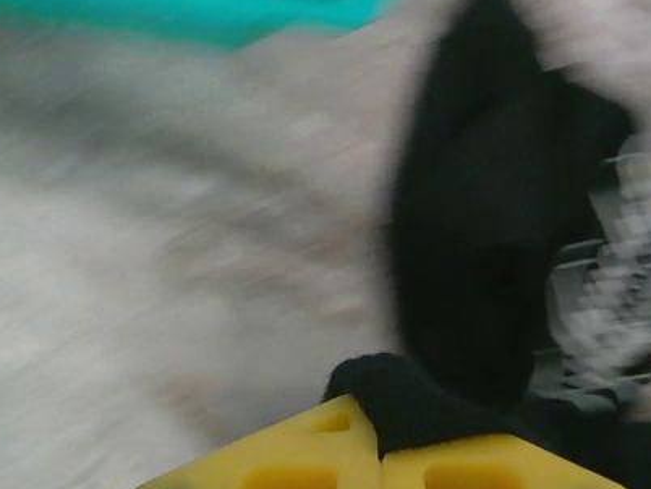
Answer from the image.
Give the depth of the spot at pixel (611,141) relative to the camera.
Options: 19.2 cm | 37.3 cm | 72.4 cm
37.3 cm
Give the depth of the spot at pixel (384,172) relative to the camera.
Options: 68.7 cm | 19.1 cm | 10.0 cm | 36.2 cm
36.2 cm
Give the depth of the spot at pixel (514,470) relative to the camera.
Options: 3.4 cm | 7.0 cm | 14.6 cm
7.0 cm
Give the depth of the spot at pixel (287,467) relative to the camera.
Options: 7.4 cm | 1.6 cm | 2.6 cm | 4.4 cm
7.4 cm
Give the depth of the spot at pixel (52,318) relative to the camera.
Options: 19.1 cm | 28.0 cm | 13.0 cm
28.0 cm
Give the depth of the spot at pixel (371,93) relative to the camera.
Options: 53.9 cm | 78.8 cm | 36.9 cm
36.9 cm
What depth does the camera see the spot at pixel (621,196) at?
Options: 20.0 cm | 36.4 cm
36.4 cm
